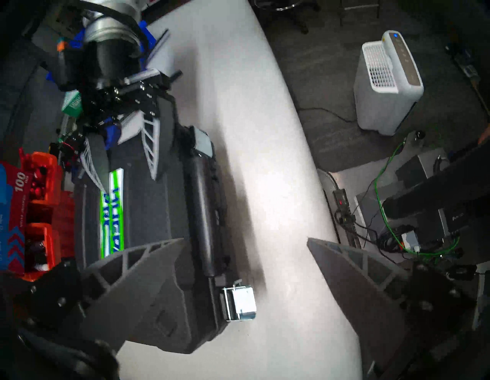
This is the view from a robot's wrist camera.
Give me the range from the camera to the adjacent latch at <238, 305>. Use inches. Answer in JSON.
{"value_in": 7}
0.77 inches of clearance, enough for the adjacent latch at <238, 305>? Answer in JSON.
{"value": false}
